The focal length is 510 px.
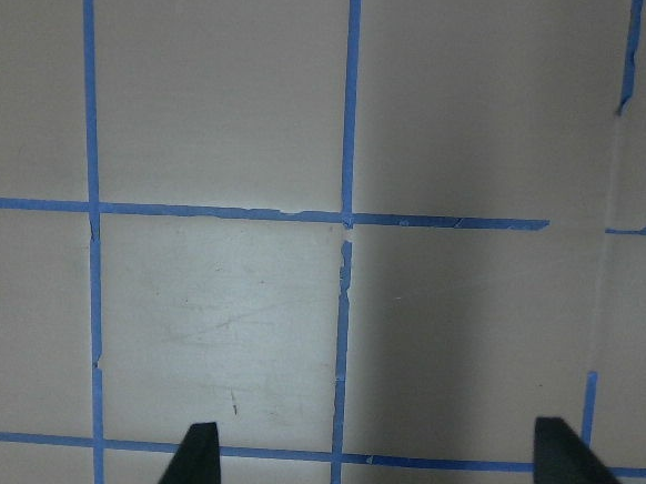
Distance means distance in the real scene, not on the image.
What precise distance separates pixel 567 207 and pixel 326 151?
0.227 m

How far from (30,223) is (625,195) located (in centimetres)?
55.9

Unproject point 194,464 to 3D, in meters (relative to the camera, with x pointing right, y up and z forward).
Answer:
(-0.030, -0.053, 0.122)

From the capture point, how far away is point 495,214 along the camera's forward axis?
1.555 feet

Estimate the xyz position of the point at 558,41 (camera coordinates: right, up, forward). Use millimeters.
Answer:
(208, 177, 452)

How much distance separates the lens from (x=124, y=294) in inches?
19.81

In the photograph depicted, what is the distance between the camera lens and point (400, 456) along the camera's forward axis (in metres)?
0.510

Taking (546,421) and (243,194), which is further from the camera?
(243,194)

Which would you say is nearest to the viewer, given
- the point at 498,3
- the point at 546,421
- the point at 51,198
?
the point at 546,421

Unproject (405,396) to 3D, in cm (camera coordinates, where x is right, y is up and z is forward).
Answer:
(8.1, -15.2, 50.1)

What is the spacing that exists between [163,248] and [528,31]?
387 mm

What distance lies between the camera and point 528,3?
44.9 centimetres

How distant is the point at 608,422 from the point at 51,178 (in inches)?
23.01

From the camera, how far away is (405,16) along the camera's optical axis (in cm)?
45.6

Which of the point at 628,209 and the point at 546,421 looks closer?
the point at 546,421

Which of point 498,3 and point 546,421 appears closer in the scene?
point 546,421

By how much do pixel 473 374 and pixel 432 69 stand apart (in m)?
0.289

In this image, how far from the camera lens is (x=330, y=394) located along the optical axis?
50.5cm

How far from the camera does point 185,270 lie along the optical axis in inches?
19.56

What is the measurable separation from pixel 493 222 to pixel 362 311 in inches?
5.83

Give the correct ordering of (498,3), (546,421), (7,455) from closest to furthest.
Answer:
(546,421), (498,3), (7,455)

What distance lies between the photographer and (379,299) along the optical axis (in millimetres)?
490

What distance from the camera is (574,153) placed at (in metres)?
0.463
